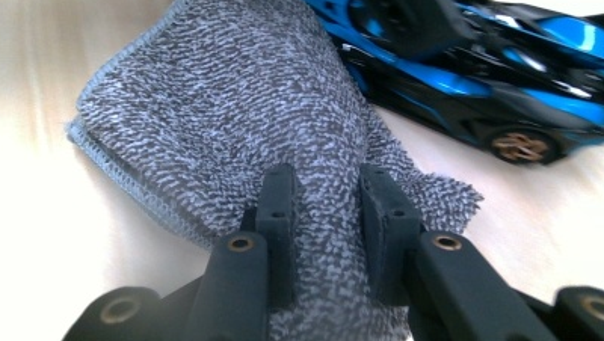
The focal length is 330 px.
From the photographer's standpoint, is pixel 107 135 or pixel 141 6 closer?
pixel 107 135

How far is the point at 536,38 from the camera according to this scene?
131 mm

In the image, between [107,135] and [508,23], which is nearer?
[107,135]

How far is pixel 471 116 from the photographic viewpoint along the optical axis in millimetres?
131

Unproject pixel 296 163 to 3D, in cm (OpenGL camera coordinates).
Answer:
(-0.2, 0.2, -9.5)

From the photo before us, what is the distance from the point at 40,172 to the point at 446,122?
17.2 cm

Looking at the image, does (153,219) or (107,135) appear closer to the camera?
(107,135)

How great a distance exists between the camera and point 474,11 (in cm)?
13.2

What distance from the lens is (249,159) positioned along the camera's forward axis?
0.099 meters

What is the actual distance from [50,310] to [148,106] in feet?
0.268

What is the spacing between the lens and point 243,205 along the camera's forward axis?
88mm

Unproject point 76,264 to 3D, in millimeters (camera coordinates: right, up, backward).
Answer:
(-84, -35, -119)

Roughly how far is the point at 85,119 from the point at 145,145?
0.020 metres

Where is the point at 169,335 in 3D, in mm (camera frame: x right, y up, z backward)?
(-21, -27, -52)

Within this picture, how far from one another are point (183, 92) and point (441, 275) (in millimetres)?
92

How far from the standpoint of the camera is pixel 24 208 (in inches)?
5.04

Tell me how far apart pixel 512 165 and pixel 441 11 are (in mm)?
75

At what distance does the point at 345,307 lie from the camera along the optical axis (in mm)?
72

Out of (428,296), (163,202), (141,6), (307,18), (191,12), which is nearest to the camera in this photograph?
(428,296)

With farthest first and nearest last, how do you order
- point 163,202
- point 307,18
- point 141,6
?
point 141,6 → point 307,18 → point 163,202

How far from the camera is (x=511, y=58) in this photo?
0.127 metres

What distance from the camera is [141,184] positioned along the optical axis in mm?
92

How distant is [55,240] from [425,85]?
156mm
